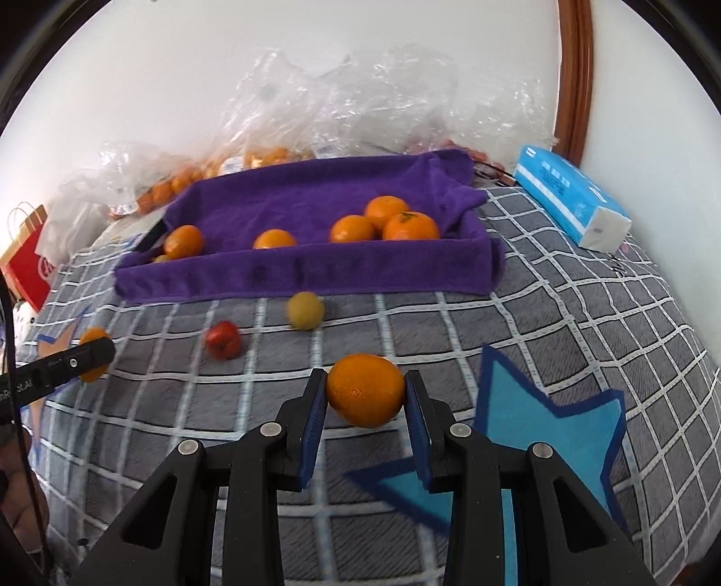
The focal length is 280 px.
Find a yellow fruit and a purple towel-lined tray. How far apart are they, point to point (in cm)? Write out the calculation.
Yellow fruit: pixel (304, 310), depth ≈ 16.6 cm
Purple towel-lined tray: pixel (298, 198), depth ≈ 30.3 cm
Gap across the image ≈ 13.6 cm
Depth gap = 30.3 - 16.6 = 13.7 cm
Distance = √(gap across the image² + depth gap²) = √(13.6² + 13.7²) = 19.3 cm
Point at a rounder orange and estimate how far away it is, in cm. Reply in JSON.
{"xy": [364, 385], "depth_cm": 10.2}
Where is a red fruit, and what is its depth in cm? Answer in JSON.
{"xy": [224, 345], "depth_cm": 15.3}
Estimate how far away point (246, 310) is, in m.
0.187
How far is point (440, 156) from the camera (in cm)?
31.1
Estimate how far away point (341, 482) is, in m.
0.105
